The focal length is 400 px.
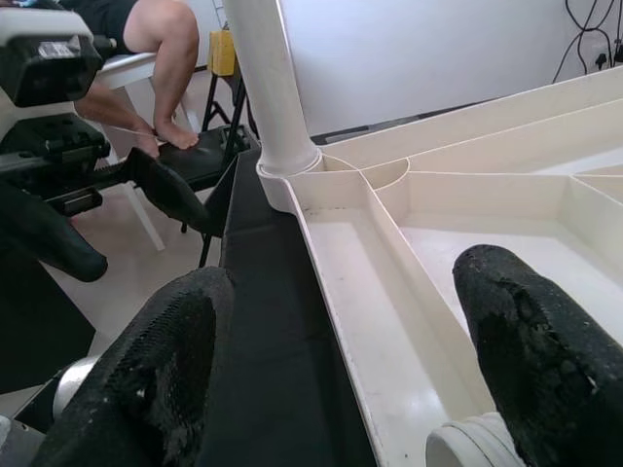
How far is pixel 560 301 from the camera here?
0.223 ft

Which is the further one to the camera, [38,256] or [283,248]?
[283,248]

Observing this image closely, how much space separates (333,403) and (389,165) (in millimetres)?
184

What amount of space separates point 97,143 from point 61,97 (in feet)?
0.108

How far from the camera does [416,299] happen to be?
0.744ft

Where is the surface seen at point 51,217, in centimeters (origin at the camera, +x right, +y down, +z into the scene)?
(-13.5, -0.7, 21.0)

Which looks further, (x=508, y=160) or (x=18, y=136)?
(x=508, y=160)

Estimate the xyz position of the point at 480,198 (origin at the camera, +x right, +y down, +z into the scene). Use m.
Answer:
(0.121, -0.022, 0.272)

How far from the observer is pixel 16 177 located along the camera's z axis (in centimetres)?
22.7

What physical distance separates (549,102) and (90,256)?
36.8 centimetres

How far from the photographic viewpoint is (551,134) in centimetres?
31.3

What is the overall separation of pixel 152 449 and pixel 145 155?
0.259 meters

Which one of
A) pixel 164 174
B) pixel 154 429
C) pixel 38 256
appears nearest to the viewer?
pixel 154 429

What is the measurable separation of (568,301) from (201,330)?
0.223 feet

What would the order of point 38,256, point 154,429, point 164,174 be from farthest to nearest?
1. point 164,174
2. point 38,256
3. point 154,429

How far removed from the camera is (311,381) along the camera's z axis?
0.209 metres

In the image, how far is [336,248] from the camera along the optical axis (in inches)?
11.34

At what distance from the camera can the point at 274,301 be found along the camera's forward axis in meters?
0.267

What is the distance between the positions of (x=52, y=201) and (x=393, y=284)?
21.3 cm

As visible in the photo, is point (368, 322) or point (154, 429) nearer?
point (154, 429)

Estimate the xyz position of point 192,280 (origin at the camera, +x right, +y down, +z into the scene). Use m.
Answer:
(-0.025, 0.011, 0.086)

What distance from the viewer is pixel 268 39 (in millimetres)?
304

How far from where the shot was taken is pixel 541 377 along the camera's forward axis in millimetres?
65
